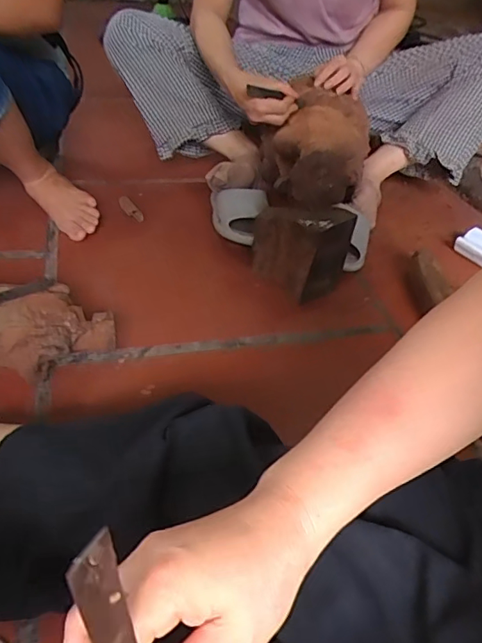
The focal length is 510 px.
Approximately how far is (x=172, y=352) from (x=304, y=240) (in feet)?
0.840

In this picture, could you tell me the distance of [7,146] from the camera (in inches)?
30.12

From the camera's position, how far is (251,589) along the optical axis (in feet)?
0.770

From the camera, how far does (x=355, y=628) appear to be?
0.332 meters

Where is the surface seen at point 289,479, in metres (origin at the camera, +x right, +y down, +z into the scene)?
(0.026, 0.087, 0.277)

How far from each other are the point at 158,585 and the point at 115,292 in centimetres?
60.1

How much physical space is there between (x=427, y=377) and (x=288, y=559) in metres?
0.131

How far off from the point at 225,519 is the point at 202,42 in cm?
99.3

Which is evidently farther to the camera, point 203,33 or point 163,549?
point 203,33

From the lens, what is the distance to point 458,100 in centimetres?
98.1

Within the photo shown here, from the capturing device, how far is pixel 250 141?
3.545 feet

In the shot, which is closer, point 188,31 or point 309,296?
point 309,296

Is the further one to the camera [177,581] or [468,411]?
[468,411]

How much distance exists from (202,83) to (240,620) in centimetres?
102.2

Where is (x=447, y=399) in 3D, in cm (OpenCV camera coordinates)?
(12.2, 4.6, 30.0)

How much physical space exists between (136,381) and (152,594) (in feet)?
1.520

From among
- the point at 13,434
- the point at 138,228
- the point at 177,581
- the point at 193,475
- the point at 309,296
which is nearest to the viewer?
the point at 177,581

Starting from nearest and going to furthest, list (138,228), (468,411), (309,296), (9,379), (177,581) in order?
(177,581) < (468,411) < (9,379) < (309,296) < (138,228)

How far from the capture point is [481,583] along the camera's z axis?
300 millimetres

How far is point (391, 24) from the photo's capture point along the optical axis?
1.064 meters

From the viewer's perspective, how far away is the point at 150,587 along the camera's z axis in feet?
0.745

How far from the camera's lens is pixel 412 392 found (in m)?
0.294

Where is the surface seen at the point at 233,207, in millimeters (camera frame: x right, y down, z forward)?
(-13, -198, 879)
